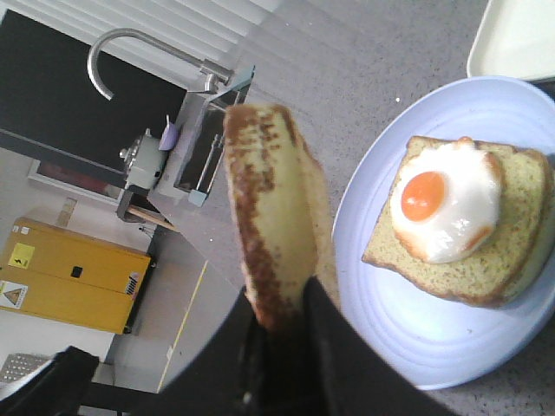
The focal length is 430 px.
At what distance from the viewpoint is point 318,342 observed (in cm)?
8.3

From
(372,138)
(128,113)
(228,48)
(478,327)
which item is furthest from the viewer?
(128,113)

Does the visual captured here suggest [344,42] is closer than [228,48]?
Yes

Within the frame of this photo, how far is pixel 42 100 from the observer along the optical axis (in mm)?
1879

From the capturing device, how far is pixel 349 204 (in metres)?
0.402

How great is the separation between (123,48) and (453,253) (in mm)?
1790

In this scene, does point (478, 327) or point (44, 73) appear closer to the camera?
point (478, 327)

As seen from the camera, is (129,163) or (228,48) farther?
(129,163)

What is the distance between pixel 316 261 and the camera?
0.108 m

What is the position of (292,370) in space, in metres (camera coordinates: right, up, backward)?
(0.004, -0.040, -0.100)

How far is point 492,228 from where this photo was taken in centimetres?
25.0

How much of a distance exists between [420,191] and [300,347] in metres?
0.226

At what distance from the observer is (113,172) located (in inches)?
78.80

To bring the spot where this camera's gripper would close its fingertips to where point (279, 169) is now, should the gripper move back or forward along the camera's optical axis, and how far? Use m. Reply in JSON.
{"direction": "back", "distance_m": 0.017}

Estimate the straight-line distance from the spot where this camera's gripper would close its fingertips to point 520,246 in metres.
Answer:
0.178

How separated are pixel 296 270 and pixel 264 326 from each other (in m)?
0.014

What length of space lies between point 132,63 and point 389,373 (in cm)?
206.7

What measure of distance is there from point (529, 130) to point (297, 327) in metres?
0.235

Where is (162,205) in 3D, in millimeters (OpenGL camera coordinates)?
(-414, -29, -1577)

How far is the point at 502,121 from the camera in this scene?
28.8 cm

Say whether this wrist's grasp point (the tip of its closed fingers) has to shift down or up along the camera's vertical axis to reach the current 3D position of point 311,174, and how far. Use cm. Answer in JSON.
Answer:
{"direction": "up", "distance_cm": 3.9}

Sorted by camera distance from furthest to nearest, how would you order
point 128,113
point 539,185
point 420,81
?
point 128,113
point 420,81
point 539,185

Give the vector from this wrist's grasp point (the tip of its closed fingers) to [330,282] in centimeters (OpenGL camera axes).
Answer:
(1.7, 0.1, -3.9)

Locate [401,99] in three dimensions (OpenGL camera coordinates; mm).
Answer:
(127, 99, -430)

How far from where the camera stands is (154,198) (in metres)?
1.836

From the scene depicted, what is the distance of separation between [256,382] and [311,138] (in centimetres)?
52.1

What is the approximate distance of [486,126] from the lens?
0.301 meters
